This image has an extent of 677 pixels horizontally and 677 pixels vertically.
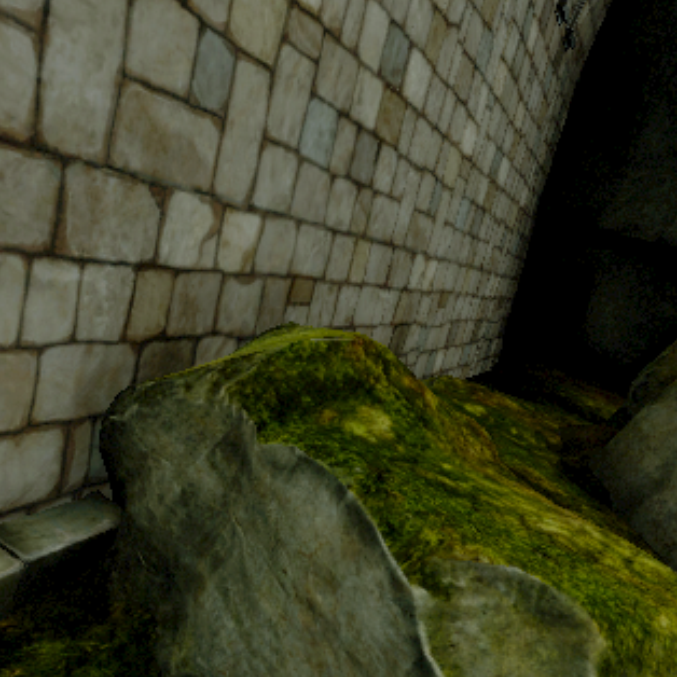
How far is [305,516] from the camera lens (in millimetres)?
2148

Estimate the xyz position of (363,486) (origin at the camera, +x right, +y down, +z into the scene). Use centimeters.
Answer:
(7, 45, 202)

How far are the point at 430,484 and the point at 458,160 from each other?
5468 mm

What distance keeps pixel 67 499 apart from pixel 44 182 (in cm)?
141

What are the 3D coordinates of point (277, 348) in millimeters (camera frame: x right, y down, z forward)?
(-271, 64, 3084)

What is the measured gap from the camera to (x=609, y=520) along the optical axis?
4128 mm

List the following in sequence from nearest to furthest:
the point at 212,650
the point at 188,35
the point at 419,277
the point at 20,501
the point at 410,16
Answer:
the point at 212,650 → the point at 20,501 → the point at 188,35 → the point at 410,16 → the point at 419,277

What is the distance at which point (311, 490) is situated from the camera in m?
2.18

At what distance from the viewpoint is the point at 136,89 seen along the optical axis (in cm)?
295

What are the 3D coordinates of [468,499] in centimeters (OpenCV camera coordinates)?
(46, 57, 235)

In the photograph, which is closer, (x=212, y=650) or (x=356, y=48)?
(x=212, y=650)

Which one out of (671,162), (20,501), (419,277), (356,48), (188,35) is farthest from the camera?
(671,162)

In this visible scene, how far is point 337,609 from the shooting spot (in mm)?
1896

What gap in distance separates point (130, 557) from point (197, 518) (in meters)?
0.56

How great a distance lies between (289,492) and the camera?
2.27 meters

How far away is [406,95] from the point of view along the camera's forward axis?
18.3ft

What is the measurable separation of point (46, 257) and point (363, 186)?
2.97 metres

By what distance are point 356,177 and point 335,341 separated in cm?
224

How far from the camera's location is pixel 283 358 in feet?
9.92

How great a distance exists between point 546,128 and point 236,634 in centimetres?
1029

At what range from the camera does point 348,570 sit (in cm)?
190

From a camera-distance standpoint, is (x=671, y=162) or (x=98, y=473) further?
(x=671, y=162)

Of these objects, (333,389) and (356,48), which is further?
(356,48)
